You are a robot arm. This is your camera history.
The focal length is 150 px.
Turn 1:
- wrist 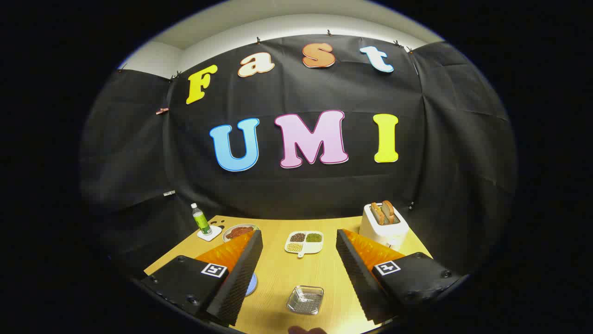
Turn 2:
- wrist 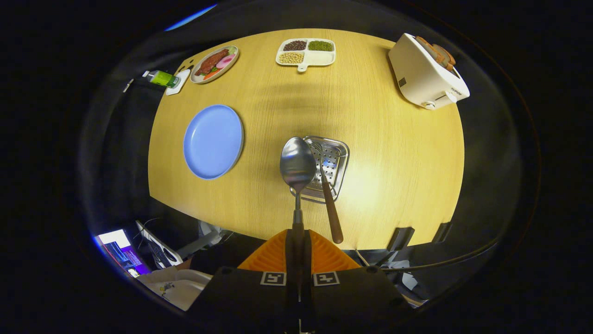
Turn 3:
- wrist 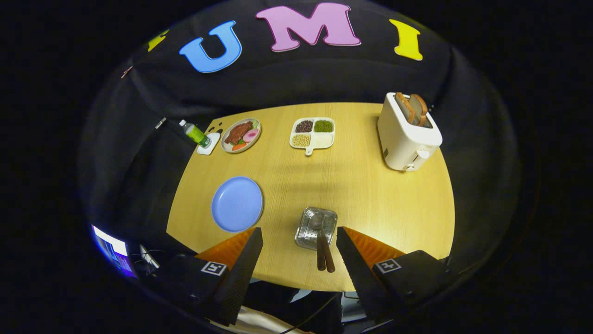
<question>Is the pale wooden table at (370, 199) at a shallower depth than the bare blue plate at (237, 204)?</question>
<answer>yes</answer>
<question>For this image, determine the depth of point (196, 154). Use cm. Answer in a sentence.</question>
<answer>From the viewpoint of this photo, point (196, 154) is 69.3 cm away.</answer>
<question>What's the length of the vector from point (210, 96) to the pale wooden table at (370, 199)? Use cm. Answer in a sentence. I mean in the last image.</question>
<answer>From point (210, 96) to the pale wooden table at (370, 199) it is 95.9 cm.</answer>
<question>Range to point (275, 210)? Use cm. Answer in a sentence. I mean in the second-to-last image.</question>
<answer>Point (275, 210) has a depth from the camera of 32.9 cm.</answer>
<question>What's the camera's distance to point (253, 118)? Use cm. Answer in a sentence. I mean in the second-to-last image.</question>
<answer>The distance from the camera to point (253, 118) is 33.0 cm.</answer>
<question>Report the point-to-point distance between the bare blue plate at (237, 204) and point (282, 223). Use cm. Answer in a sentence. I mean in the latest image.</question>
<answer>From the bare blue plate at (237, 204) to point (282, 223) it is 17.8 cm.</answer>
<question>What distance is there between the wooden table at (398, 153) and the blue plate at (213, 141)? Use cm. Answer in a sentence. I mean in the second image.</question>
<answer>Taking depth into account, the wooden table at (398, 153) and the blue plate at (213, 141) are 44.9 cm apart.</answer>
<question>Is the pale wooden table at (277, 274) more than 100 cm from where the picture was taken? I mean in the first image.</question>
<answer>no</answer>
